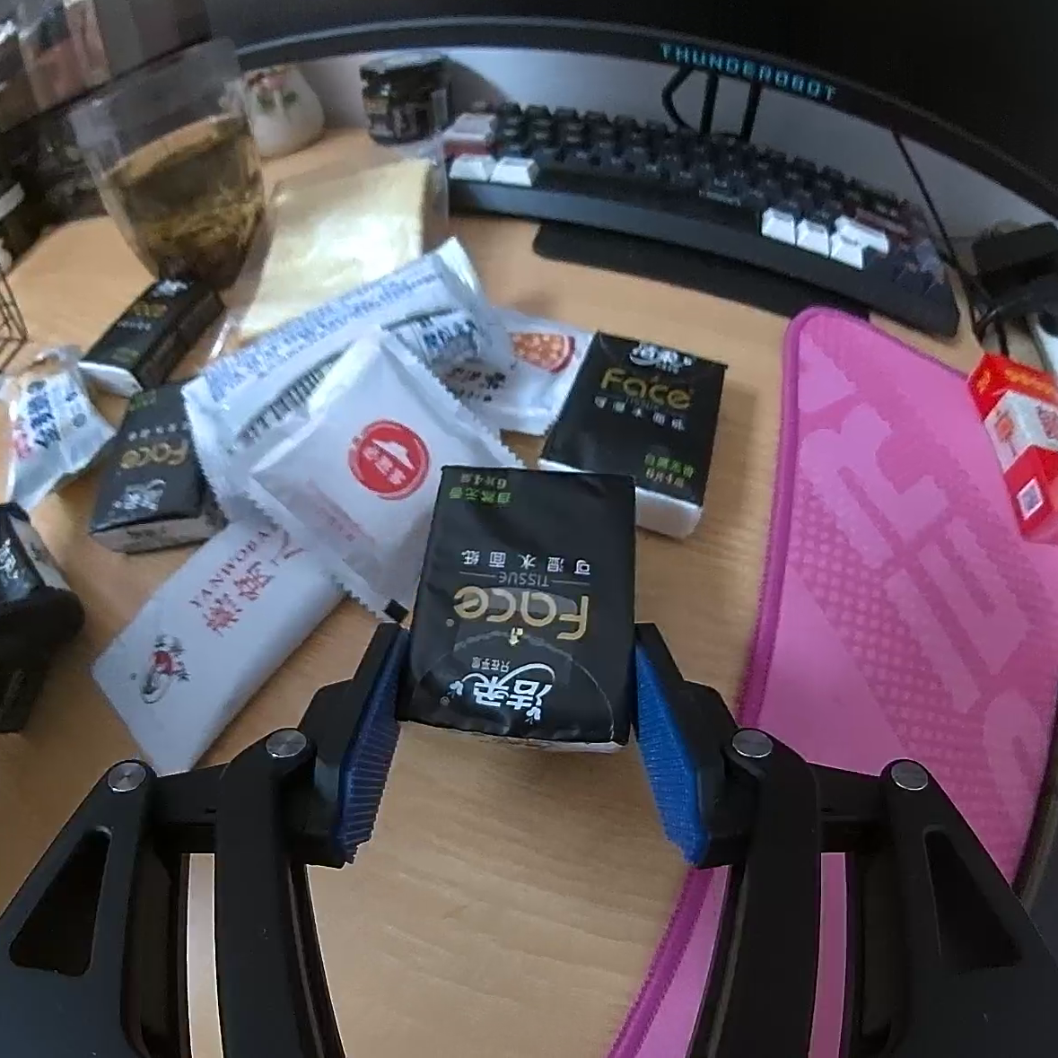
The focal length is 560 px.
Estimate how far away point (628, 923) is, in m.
0.104
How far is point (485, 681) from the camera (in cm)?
10.5
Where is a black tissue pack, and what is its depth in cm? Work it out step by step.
Position in the image: (524, 590)
Endpoints: (416, 600), (633, 614)
Size in the image = √((633 − 416)² + (614 − 600)²) = 217 px
Physical size ≈ 4.5 cm
Depth = focal length × physical size / size in the image = 560 × 4.5 / 217 = 11.6 cm
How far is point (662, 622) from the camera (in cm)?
14.9
